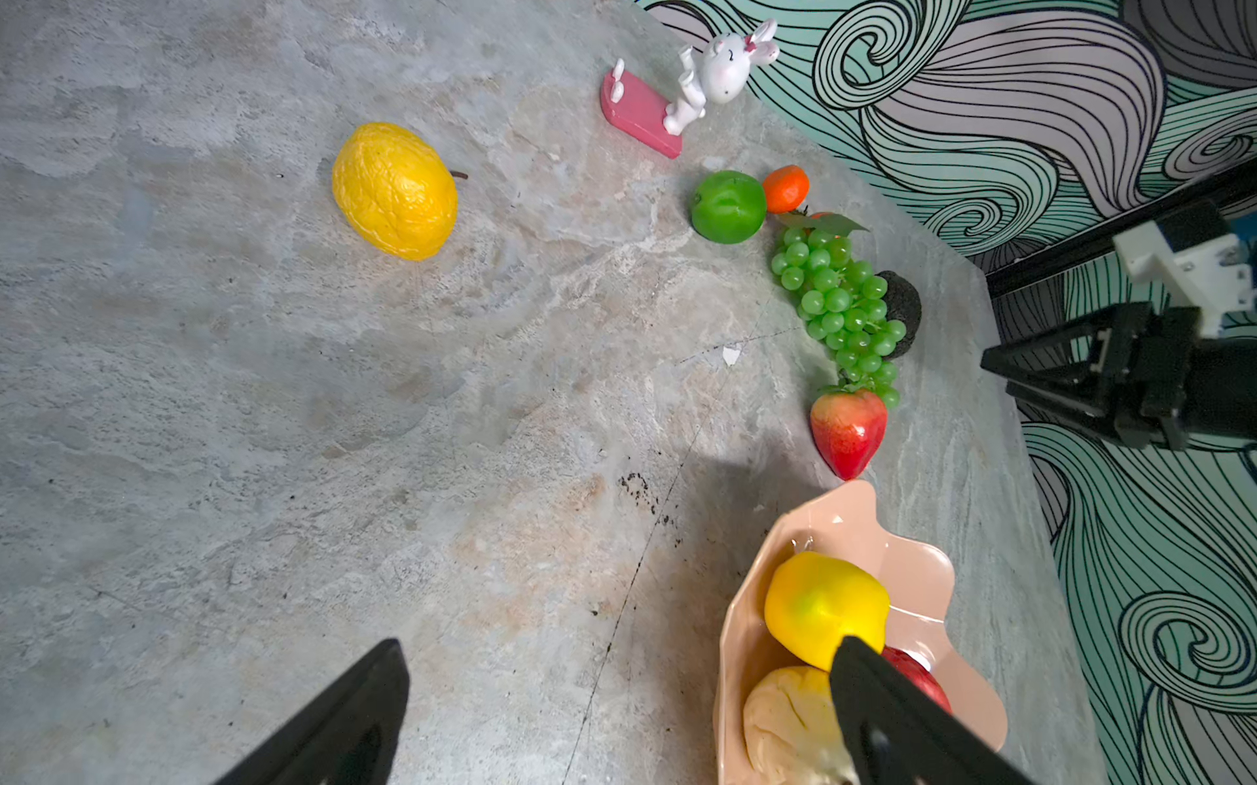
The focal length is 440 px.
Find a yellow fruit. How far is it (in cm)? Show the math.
Location: (395, 189)
Edge pixels: (361, 234), (431, 148)
Apparent size = sqrt((431 - 361)^2 + (234 - 148)^2) = 111 px
True size: about 5.1 cm
Depth = focal length * true size / apparent size = 440 * 5.1 / 111 = 20.2 cm
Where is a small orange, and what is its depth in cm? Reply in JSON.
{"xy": [787, 184], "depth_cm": 40.4}
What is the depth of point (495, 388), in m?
0.25
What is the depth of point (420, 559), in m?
0.21
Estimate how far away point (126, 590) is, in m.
0.16
